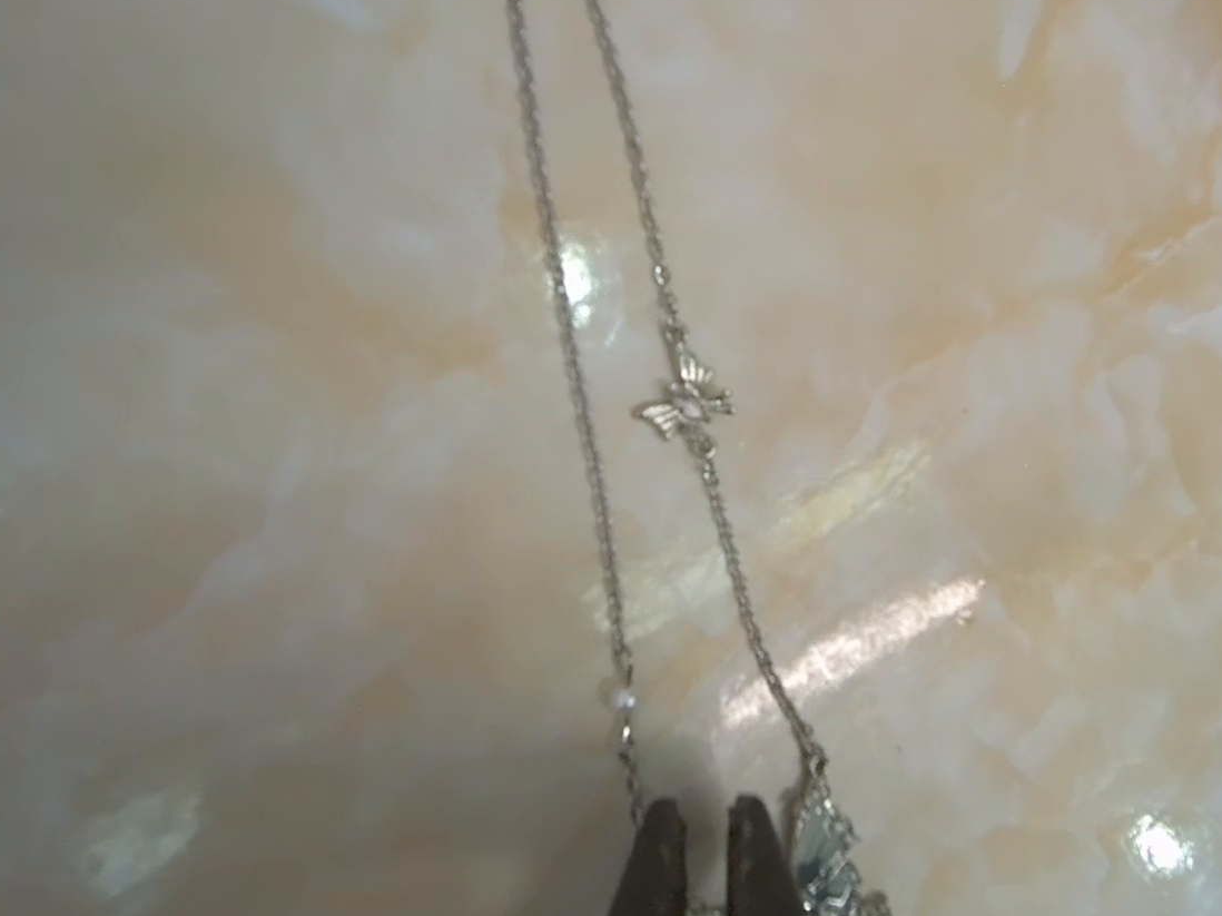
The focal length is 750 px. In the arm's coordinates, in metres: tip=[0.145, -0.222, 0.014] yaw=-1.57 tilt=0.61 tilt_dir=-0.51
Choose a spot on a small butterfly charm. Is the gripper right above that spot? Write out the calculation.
Small butterfly charm: pixel (693, 402)
Where the gripper would land: (696, 822)
Error right in the image ≈ -0.001 m
Error up in the image ≈ 0.053 m
Image right, in the arm's axes = (cos(yaw), sin(yaw)) = (cos(-1.57), sin(-1.57)) = (0.001, -1.000)
Image up, in the arm's axes = (-sin(yaw), cos(yaw)) = (1.000, 0.001)
Move = error right × image right + error up × image up = -0.001 × (0.001, -1.000) + 0.053 × (1.000, 0.001) = (0.053, 0.001) m
Goal = tip + move = (0.145, -0.222) + (0.053, 0.001) = (0.198, -0.221) m
Distance to move = √(0.053² + 0.001²) = 0.053 m
Lined up (within 0.02 m)? 0.053 ≥ 0.02, so no
